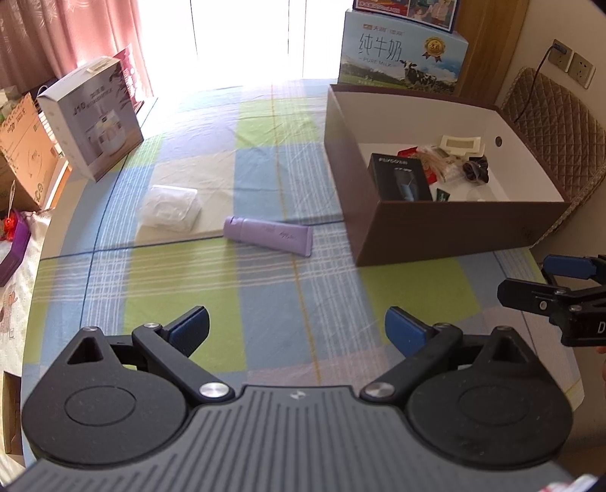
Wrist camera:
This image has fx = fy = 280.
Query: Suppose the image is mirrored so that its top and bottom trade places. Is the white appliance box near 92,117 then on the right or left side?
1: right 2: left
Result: 2
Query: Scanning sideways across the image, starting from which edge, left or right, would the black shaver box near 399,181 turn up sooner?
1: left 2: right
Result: 2
